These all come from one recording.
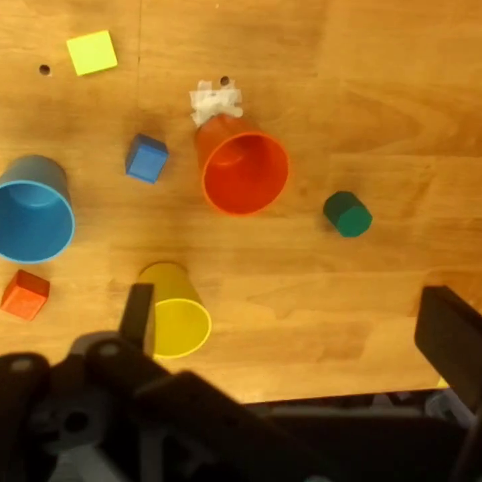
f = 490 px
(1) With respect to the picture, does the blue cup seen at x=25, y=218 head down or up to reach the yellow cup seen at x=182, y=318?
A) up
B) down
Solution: B
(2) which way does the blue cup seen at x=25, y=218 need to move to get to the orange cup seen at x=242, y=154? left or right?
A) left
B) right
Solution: B
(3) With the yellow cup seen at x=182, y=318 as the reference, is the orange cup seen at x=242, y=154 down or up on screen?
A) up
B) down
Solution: A
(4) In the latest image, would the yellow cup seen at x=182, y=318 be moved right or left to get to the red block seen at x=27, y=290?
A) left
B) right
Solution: A
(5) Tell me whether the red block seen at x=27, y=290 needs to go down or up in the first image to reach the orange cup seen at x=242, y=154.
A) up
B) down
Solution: A
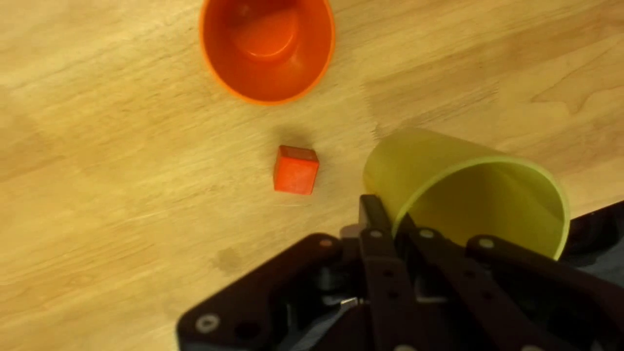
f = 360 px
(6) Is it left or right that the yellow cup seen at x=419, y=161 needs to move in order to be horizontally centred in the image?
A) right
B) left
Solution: B
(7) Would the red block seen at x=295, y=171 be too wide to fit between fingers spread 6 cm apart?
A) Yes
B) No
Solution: B
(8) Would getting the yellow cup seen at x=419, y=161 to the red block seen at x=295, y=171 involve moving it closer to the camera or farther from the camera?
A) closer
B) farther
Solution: B
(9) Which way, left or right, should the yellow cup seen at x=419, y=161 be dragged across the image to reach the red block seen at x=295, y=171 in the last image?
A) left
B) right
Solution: A
